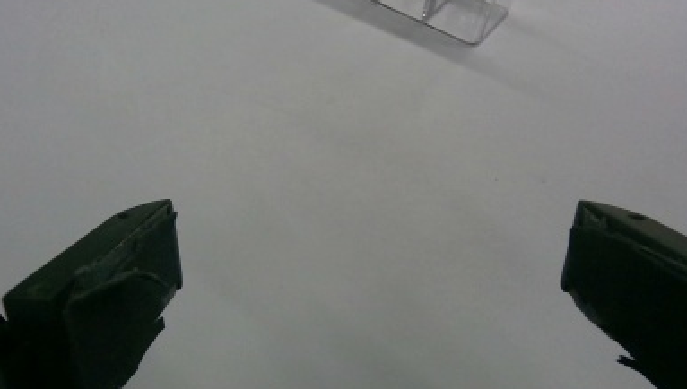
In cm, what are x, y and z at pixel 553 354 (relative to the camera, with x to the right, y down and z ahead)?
(8.9, 6.8, 16.7)

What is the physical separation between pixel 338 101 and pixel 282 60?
2.12 inches

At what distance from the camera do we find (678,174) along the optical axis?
0.720 ft

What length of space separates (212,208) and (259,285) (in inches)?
1.95

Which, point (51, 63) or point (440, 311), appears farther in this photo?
point (51, 63)

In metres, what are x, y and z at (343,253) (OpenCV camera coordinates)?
(0.000, 0.029, 0.188)

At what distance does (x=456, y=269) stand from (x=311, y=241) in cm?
7.1

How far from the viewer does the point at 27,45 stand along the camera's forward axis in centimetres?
26.4

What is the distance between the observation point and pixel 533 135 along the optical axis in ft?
0.759

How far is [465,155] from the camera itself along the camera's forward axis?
0.729 ft

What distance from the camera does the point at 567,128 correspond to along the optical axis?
236mm

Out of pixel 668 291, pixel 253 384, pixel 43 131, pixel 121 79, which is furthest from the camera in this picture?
pixel 121 79

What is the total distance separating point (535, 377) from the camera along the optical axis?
6.36 inches

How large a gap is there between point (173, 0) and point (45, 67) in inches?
4.04

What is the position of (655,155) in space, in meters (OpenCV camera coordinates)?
(0.179, -0.023, 0.227)

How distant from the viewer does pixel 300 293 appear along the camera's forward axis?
0.581 feet

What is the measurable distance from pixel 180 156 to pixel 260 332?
0.360ft

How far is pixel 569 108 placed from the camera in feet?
0.801

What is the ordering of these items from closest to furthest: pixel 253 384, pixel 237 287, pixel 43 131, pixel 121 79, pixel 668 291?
1. pixel 668 291
2. pixel 253 384
3. pixel 237 287
4. pixel 43 131
5. pixel 121 79

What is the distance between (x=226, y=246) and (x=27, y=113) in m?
0.160

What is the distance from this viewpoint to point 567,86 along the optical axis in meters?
0.255

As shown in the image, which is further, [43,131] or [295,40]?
[295,40]

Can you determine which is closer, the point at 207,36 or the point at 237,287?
the point at 237,287
